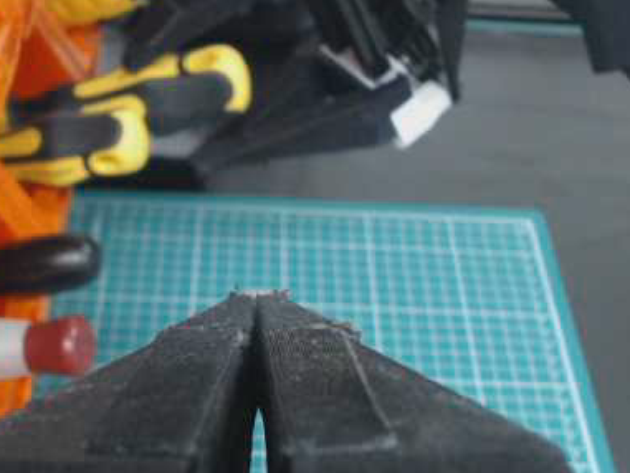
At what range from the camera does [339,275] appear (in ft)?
1.903

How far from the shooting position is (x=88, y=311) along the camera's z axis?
53.6 centimetres

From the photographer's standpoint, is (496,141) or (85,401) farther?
(496,141)

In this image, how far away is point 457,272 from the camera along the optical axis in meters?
0.593

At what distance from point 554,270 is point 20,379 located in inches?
14.26

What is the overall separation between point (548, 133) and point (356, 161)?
13.9cm

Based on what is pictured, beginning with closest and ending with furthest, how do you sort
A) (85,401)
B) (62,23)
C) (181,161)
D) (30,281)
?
(85,401)
(30,281)
(62,23)
(181,161)

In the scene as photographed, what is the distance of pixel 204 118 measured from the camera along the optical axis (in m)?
0.396

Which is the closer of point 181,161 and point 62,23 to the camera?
point 62,23

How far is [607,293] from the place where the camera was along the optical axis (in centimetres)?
60.3

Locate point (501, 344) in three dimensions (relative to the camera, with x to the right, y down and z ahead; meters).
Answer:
(0.098, 0.057, 0.556)

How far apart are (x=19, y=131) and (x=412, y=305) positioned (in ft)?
0.858

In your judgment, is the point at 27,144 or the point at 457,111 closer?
the point at 27,144

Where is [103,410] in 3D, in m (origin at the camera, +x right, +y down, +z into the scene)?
(-0.019, 0.016, 0.093)

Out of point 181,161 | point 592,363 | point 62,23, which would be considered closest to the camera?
point 62,23

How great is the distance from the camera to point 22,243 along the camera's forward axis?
33.3 centimetres

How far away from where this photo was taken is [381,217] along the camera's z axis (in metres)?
0.622

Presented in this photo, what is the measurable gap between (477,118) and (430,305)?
0.620 feet

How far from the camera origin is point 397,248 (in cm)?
60.2

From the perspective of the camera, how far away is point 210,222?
601 mm

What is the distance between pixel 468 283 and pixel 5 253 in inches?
12.41

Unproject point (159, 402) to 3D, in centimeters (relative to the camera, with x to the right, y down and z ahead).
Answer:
(-1.4, 1.5, 9.6)

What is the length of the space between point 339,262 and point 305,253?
20mm
